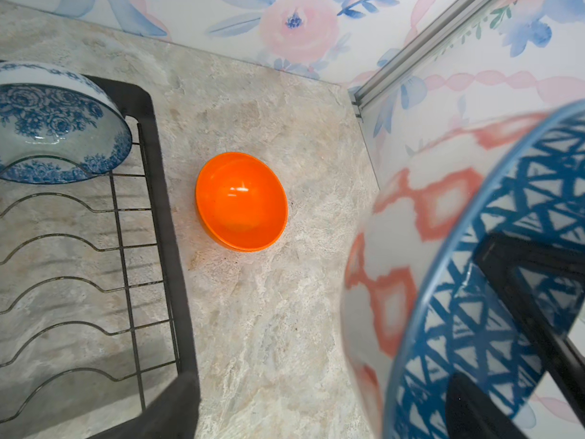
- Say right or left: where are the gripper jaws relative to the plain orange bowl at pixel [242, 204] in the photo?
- right
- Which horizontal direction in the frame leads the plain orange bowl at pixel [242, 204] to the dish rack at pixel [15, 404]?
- left
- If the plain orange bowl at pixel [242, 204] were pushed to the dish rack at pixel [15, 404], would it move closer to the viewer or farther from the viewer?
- closer
